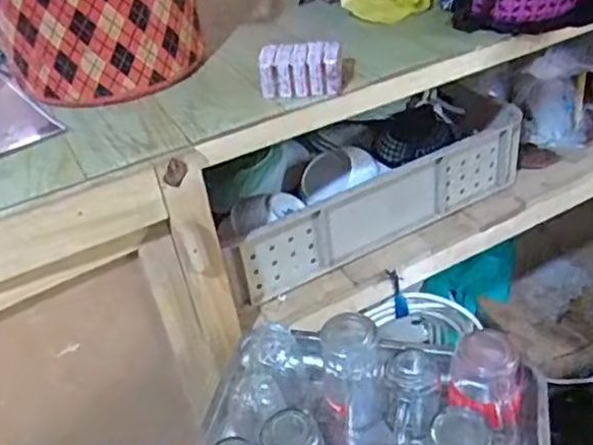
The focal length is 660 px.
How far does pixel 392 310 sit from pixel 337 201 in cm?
22.1

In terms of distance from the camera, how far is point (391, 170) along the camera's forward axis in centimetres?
105.4

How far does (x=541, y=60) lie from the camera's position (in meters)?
1.200

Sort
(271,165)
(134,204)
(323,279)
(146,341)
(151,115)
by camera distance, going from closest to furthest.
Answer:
(134,204) < (151,115) < (146,341) < (323,279) < (271,165)

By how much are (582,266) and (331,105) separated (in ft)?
3.656

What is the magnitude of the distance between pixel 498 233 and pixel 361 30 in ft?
1.398

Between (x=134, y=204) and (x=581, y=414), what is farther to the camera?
(x=581, y=414)

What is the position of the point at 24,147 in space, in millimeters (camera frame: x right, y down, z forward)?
(-331, -92, 816)

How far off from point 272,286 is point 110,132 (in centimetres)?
34.6

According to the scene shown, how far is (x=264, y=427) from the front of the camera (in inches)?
28.36

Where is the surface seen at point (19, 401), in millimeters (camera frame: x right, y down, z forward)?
(-352, 227, 862)

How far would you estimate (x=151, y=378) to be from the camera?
3.105ft

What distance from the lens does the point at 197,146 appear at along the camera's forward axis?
79.1 centimetres

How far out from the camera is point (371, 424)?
0.798m

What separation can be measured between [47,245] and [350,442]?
422 mm

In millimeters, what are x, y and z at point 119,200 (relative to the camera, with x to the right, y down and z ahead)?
(-201, -26, 759)

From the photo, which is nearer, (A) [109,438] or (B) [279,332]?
(B) [279,332]

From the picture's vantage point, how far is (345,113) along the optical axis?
85.4 cm

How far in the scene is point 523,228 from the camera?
1.163 metres

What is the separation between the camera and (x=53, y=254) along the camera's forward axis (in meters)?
0.752

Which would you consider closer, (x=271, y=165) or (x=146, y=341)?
(x=146, y=341)

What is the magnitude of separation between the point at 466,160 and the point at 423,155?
7.8cm

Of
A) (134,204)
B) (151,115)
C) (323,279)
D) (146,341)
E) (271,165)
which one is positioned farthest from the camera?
(271,165)
